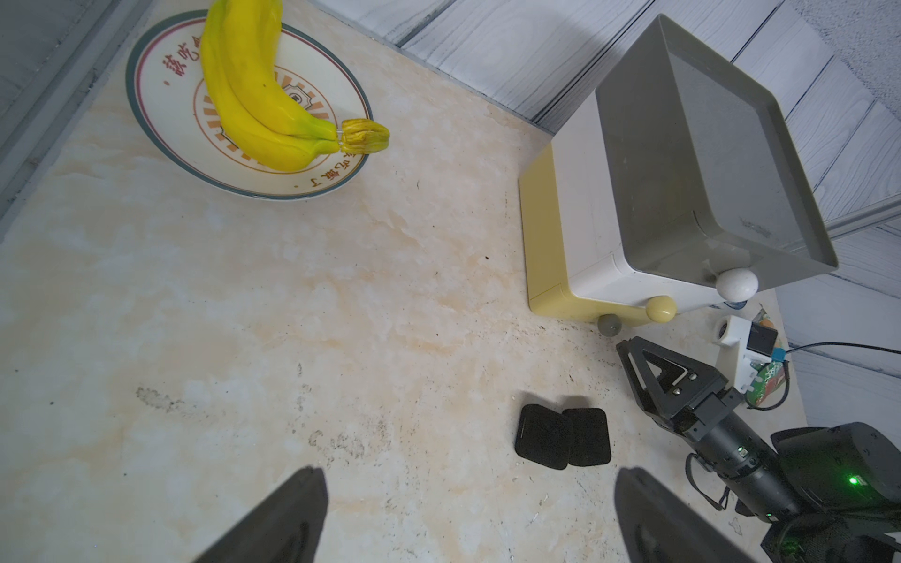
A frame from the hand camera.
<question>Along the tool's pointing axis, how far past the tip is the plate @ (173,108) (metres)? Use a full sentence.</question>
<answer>The approach-axis offset between the TCP and the plate @ (173,108) is 0.255 metres.</answer>
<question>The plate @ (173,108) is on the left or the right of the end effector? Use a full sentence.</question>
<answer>Compared with the jaws, the plate @ (173,108) is off to the left.</answer>
